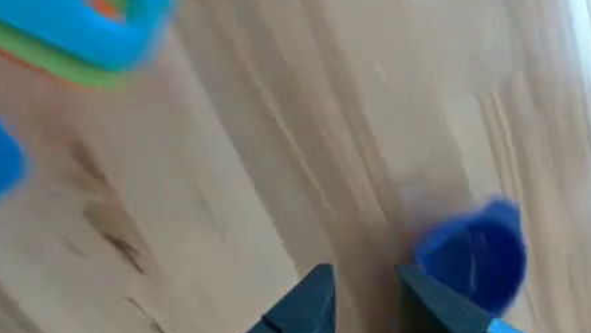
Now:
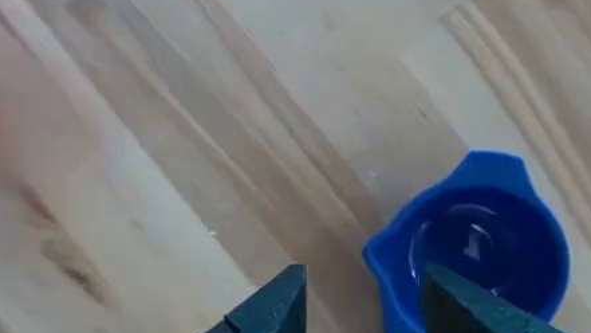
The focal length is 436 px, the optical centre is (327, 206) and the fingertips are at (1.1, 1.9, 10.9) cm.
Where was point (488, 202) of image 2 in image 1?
[487, 233]
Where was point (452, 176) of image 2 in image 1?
[481, 213]
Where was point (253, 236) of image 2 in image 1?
[308, 230]
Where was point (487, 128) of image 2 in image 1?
[484, 178]
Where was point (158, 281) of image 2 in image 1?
[210, 258]
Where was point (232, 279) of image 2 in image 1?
[282, 263]
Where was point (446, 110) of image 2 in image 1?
[465, 160]
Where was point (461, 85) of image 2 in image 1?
[477, 144]
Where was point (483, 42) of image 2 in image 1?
[495, 118]
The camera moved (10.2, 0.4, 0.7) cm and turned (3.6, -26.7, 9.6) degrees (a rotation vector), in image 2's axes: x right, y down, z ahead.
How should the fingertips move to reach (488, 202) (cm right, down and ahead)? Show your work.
Same point in image 1: (487, 233)
Lens distortion: small
Corrected for the turn = (487, 233) rotated by (-3.6, 26.7, -9.6) degrees = (799, 217)
Parallax in x = 799 - 488 = 311 px
Pixels from centre = 799 - 327 = 472 px
Depth = (focal length * move right - pixels from centre * move ahead) / parallax = (436 * 10.2 - 472 * 0.7) / 311 = (4447.2 - 330.4) / 311 = 4116.8 / 311 = 13.2 cm
Right of the camera = (x - centre x) * depth / focal length = (488 - 327) * 13.2 / 436 = 4.9 cm
Down from the camera = (y - centre y) * depth / focal length = (202 - 206) * 13.2 / 436 = -0.1 cm
Offset = (right, down, depth) - fingertips = (4.9, -0.1, 13.2) - (1.1, 1.9, 10.9) = (3.8, -2.0, 2.3) cm
Between the fingers? no
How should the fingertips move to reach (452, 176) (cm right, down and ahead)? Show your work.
Same point in image 1: (481, 213)
Lens distortion: small
Corrected for the turn = (481, 213) rotated by (-3.6, 26.7, -9.6) degrees = (781, 192)
Parallax in x = 781 - 452 = 329 px
Pixels from centre = 781 - 327 = 454 px
Depth = (focal length * move right - pixels from centre * move ahead) / parallax = (436 * 10.2 - 454 * 0.7) / 329 = (4447.2 - 317.8) / 329 = 4129.4 / 329 = 12.6 cm
Right of the camera = (x - centre x) * depth / focal length = (452 - 327) * 12.6 / 436 = 3.6 cm
Down from the camera = (y - centre y) * depth / focal length = (176 - 206) * 12.6 / 436 = -0.9 cm
Offset = (right, down, depth) - fingertips = (3.6, -0.9, 12.6) - (1.1, 1.9, 10.9) = (2.5, -2.8, 1.7) cm
Between the fingers? no
